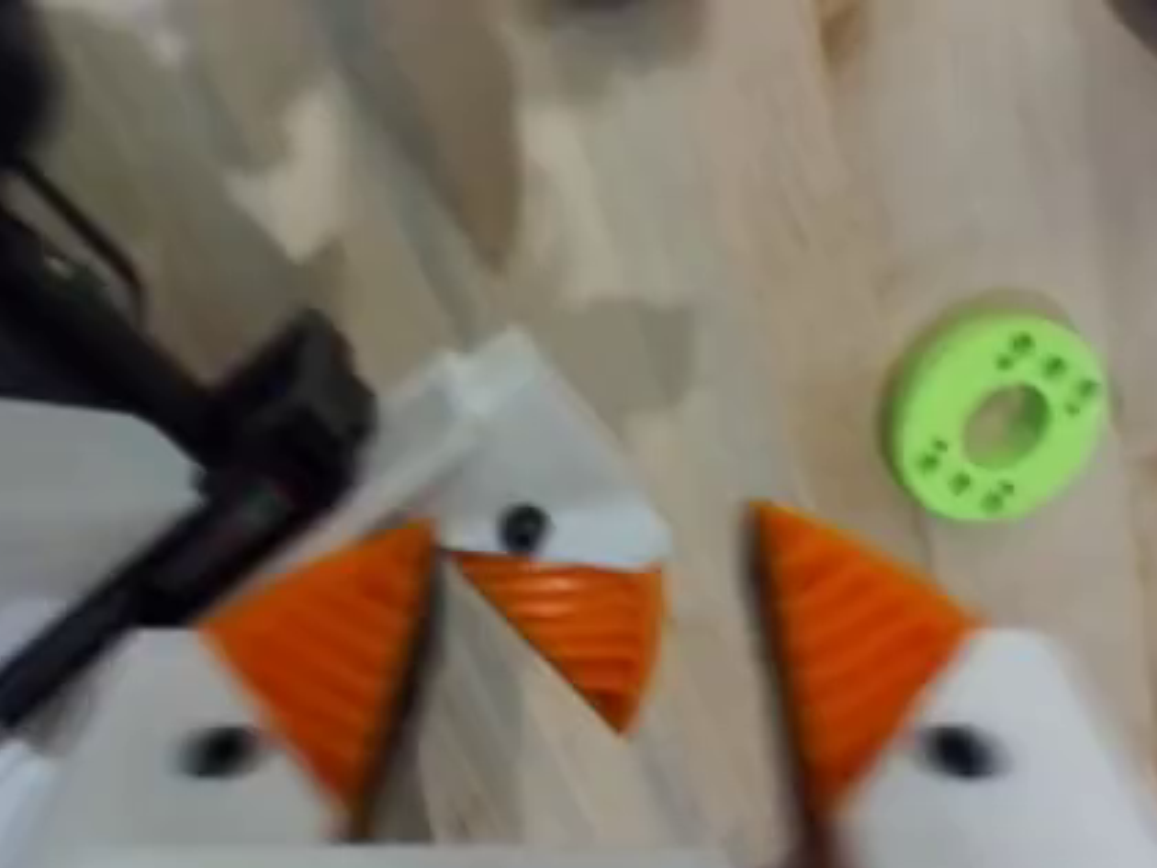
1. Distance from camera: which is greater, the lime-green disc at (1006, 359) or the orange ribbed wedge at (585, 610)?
the lime-green disc
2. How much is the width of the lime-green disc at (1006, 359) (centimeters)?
approximately 9.2 cm
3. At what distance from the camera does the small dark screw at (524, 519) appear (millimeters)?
approximately 207 mm
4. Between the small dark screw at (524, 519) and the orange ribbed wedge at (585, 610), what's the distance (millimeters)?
approximately 29 mm
